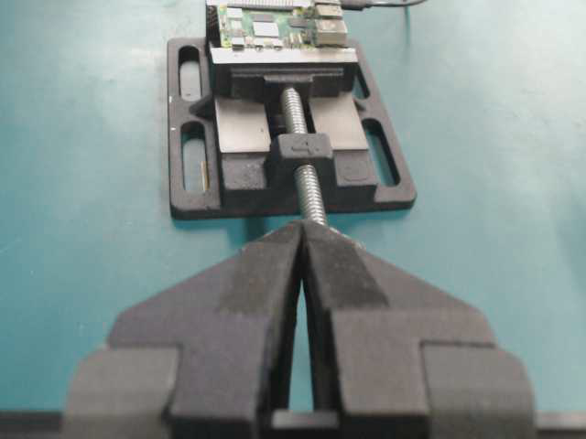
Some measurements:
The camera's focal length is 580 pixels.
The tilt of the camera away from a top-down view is 41 deg.
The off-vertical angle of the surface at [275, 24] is 85 deg.
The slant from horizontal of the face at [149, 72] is 0 deg.
